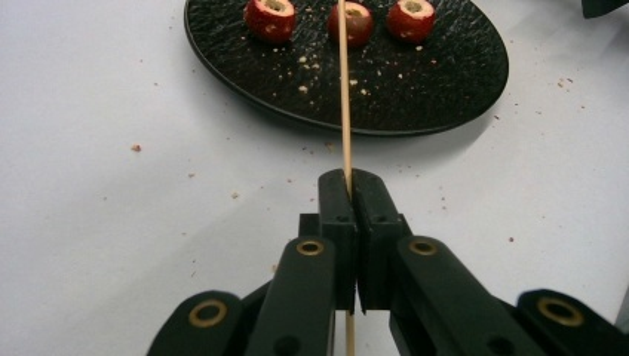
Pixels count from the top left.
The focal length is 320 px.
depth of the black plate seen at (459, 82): 0.197 meters
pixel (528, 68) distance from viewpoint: 0.243 meters
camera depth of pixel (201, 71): 0.195 meters
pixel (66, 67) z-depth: 0.184 meters
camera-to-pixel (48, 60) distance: 0.185 meters
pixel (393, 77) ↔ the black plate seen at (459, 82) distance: 0.040 meters
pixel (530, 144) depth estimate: 0.196 meters
